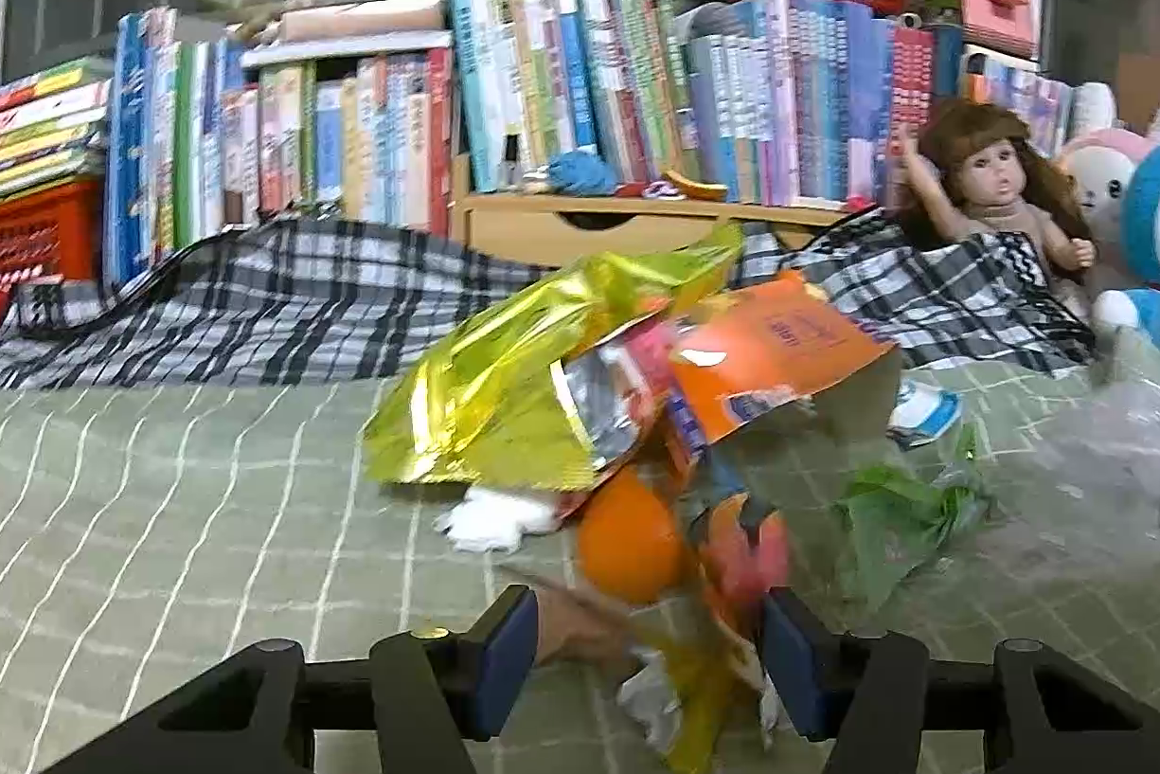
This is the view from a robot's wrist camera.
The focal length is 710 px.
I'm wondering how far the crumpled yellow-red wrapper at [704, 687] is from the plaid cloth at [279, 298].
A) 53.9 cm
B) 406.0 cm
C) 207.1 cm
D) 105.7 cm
A) 53.9 cm
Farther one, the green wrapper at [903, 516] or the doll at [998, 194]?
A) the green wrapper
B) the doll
B) the doll
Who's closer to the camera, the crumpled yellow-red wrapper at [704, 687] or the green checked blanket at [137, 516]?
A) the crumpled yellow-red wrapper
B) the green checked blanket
A) the crumpled yellow-red wrapper
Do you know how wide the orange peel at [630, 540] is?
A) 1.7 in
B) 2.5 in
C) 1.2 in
A) 1.7 in
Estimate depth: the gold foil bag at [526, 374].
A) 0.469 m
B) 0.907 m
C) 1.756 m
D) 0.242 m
D) 0.242 m
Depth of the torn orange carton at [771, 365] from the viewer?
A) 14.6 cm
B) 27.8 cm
B) 27.8 cm
